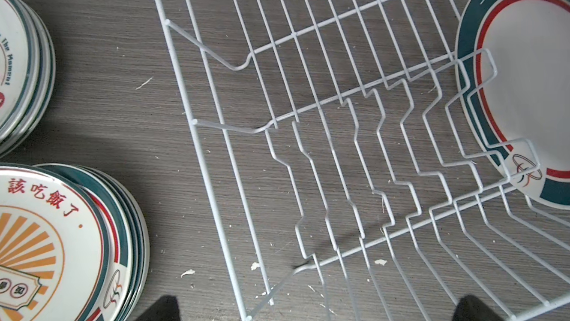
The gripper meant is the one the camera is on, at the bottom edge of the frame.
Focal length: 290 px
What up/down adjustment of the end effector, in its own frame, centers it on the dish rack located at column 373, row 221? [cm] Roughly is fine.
12 centimetres down
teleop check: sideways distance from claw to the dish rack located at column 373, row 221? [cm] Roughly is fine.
5 centimetres to the right
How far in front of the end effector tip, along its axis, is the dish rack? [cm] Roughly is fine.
roughly 19 centimetres
